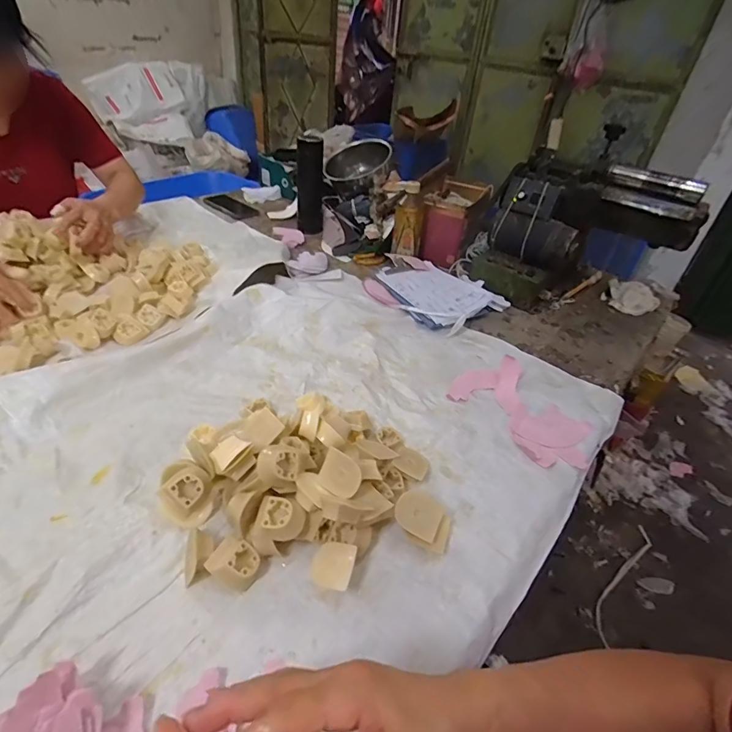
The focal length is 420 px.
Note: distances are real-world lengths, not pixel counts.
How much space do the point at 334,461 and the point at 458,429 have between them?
228 millimetres

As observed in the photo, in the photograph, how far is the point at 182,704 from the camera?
334mm

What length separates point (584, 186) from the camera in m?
0.834

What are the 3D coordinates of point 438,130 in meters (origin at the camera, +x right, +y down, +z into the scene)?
(0.399, -1.296, 2.324)

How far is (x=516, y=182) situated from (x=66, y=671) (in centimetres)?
90.8

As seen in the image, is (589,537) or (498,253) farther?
(589,537)

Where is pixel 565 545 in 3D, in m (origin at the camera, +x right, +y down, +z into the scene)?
(0.575, 0.515, 1.215)

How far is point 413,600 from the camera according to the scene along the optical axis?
1.372 ft

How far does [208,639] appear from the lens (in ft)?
1.244

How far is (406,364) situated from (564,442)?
0.862 ft

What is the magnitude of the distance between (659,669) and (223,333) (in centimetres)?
66.6

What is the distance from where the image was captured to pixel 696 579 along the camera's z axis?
3.863ft

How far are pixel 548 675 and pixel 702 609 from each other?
1.217 m

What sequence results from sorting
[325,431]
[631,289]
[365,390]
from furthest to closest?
[631,289] > [365,390] > [325,431]

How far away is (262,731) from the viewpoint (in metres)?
0.216

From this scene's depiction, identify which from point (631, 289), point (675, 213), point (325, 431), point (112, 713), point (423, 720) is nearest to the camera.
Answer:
point (423, 720)

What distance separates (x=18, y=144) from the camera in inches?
33.87

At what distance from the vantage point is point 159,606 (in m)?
0.401

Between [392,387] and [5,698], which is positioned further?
[392,387]

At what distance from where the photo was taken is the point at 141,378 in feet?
1.951

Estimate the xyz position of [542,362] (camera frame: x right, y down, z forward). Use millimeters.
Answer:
(309, -6, 738)

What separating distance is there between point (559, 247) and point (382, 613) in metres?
0.726

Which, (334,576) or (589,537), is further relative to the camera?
(589,537)
